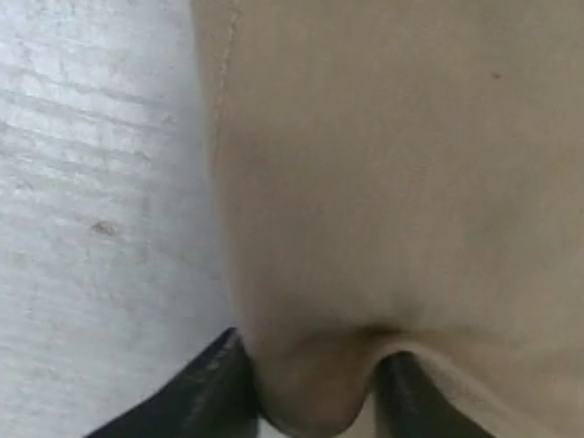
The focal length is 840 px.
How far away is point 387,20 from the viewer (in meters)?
0.13

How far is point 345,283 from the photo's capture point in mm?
141

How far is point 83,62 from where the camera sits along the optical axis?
130 millimetres

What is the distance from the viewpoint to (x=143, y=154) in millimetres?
136

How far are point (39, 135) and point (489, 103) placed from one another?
0.07 meters

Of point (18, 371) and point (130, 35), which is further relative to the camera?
point (18, 371)

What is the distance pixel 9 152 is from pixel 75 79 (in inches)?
0.66

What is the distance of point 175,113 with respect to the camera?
13.3 centimetres

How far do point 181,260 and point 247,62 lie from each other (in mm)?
37

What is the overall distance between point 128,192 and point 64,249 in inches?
0.62

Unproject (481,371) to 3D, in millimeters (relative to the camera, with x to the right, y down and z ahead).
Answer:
(35, 28, 150)

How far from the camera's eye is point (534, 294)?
14.1 centimetres

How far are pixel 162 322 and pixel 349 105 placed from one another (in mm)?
51

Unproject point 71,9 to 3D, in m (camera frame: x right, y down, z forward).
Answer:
(-0.033, -0.031, 0.127)

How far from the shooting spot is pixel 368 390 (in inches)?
6.01

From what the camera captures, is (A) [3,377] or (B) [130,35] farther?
(A) [3,377]

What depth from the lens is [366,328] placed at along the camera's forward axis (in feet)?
0.48

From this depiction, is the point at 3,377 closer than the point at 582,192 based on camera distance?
No

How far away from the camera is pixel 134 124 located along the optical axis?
0.440 ft

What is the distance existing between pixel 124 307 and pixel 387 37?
2.55 inches

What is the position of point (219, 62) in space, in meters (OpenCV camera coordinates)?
(-0.011, -0.023, 0.128)
